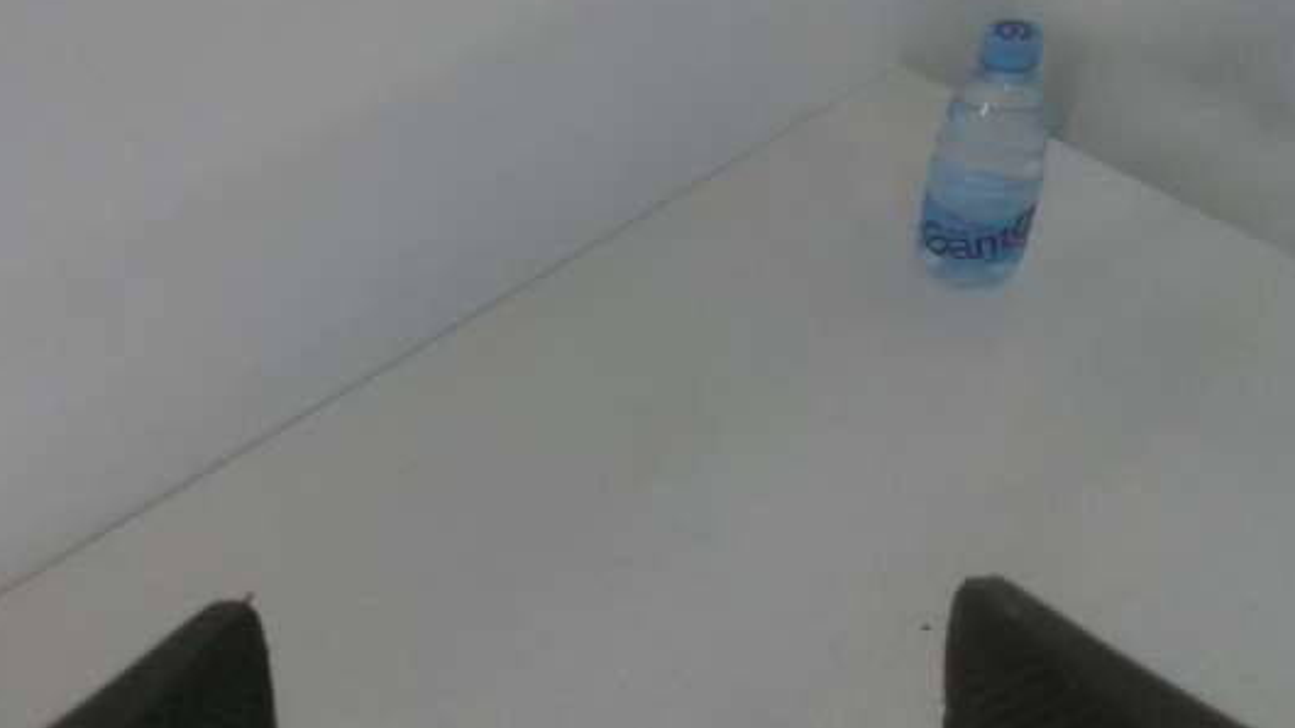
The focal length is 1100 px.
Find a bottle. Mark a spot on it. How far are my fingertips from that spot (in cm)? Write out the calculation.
Where the fingertips would meet: at (610, 674), depth ≈ 11.9 cm
Bottle: at (990, 145), depth ≈ 61.6 cm
Forward = object depth − fingertip depth = 61.6 − 11.9 = 49.7 cm
Right of the fingertips ≈ 22.7 cm
Down from the fingertips ≈ -16.5 cm
Total distance = √(forward² + right² + down²) = √(49.7² + 22.7² + (-16.5)²) = 57.1 cm
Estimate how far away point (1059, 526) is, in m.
0.576
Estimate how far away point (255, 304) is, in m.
0.627
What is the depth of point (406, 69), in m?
0.601
